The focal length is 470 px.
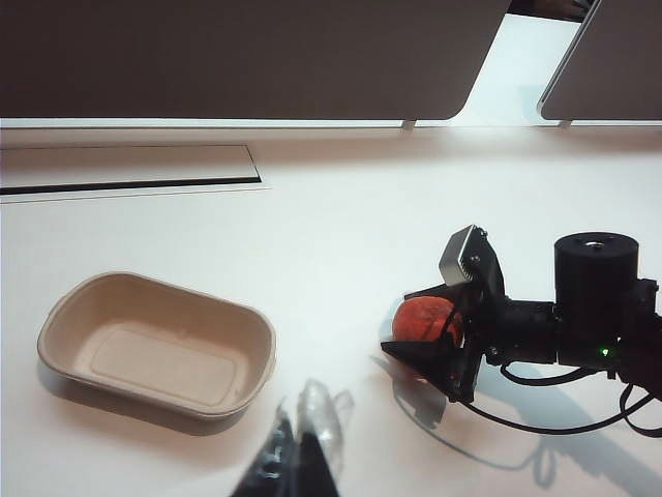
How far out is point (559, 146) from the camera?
3.216ft

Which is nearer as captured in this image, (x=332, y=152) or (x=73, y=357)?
(x=73, y=357)

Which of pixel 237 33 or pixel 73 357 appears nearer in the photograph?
pixel 73 357

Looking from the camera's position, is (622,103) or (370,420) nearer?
(370,420)

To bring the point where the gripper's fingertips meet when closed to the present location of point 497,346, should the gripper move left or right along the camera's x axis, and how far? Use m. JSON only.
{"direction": "right", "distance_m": 0.153}

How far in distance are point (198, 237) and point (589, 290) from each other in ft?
1.381

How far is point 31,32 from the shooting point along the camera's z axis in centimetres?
54.4

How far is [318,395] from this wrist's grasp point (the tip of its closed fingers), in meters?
0.373

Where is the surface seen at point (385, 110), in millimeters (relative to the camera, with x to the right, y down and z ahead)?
(79, -242, 816)

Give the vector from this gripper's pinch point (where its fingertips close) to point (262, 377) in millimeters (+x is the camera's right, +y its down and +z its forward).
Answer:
(-57, 70, 304)

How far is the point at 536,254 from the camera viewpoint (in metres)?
0.693

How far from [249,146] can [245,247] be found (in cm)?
22.7

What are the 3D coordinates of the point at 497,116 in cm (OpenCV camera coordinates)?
(33.9, -28.8, 101.8)

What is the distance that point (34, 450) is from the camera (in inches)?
14.45

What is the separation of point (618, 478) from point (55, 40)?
0.778 meters

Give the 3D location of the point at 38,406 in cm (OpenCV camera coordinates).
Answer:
(-25.0, 13.0, 39.2)

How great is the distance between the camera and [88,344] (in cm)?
43.7

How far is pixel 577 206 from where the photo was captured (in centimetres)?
81.8

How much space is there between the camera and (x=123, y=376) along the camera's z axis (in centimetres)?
42.5

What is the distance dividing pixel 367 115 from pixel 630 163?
0.598 metres

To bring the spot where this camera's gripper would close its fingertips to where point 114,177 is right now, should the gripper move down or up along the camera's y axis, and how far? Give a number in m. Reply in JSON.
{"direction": "up", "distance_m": 0.132}

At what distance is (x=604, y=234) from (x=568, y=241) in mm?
32

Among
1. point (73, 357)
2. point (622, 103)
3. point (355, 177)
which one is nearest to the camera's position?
point (73, 357)

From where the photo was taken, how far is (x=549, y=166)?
90.3 cm

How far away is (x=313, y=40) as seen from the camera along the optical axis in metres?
0.672

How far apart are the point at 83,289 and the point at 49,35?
0.333m

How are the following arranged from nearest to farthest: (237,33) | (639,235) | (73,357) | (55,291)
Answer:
(73,357) → (55,291) → (237,33) → (639,235)
